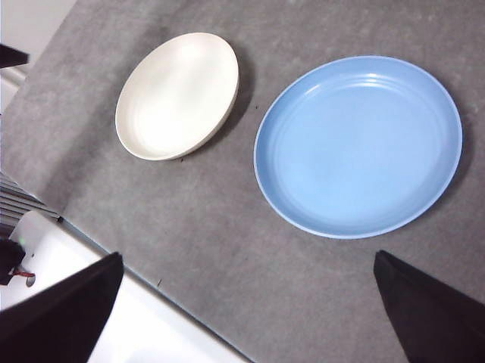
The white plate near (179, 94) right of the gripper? No.
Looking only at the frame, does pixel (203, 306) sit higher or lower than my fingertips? Lower.
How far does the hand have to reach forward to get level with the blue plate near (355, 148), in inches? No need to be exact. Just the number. 9
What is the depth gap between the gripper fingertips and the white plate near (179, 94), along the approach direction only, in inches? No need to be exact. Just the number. 16
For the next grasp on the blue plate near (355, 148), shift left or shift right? right
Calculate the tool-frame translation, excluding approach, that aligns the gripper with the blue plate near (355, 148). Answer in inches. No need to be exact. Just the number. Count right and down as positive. [4, 1]
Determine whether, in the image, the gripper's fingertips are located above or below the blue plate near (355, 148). Below.
